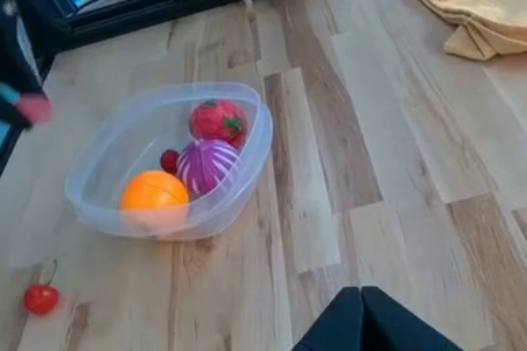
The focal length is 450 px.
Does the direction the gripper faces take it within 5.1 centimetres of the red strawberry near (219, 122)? no
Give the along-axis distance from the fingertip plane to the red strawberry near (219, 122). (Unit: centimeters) 30.9 centimetres
